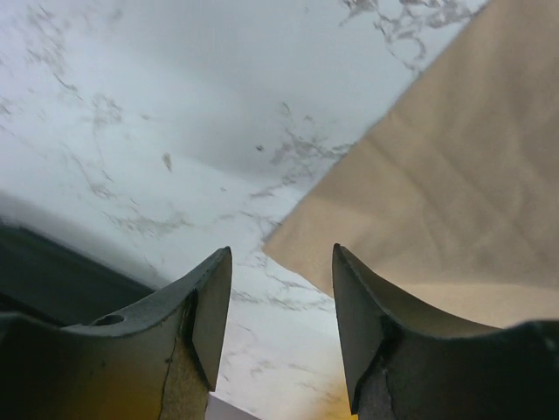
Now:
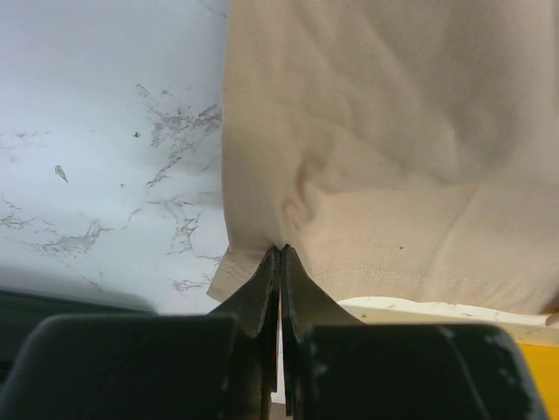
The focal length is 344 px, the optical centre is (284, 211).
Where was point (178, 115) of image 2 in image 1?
[311, 142]
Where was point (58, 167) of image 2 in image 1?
[166, 155]
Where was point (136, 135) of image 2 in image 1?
[259, 148]
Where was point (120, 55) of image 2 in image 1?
[279, 72]
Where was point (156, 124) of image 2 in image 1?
[284, 145]
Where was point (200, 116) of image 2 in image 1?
[333, 150]
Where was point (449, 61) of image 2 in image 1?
out of view
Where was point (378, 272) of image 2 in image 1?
hidden
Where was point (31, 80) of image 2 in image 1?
[179, 72]
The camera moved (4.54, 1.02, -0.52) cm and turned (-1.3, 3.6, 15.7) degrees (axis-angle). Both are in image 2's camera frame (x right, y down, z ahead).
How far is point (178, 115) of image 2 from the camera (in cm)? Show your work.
Same point in image 1: (311, 142)
Lens distortion: small
With the camera's turn undone = (311, 142) rotated by (1.3, -3.6, -15.7) degrees = (269, 132)
Parallax in x = 269 - 178 = 91 px
Pixels from centre = 269 - 284 = -15 px
Depth = (focal length · move right - pixels from centre · move ahead) / parallax = (344 · 4.54 - (-15) · (-0.52)) / 91 = (1561.76 - 7.8) / 91 = 1553.96 / 91 = 17.1 cm
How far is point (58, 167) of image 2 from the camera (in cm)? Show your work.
Same point in image 1: (166, 155)
Lens distortion: small
With the camera's turn undone = (166, 155) rotated by (1.3, -3.6, -15.7) degrees = (129, 184)
Parallax in x = 129 - 58 = 71 px
Pixels from centre = 129 - 284 = -155 px
Depth = (focal length · move right - pixels from centre · move ahead) / parallax = (344 · 4.54 - (-155) · (-0.52)) / 71 = (1561.76 - 80.6) / 71 = 1481.16 / 71 = 20.9 cm
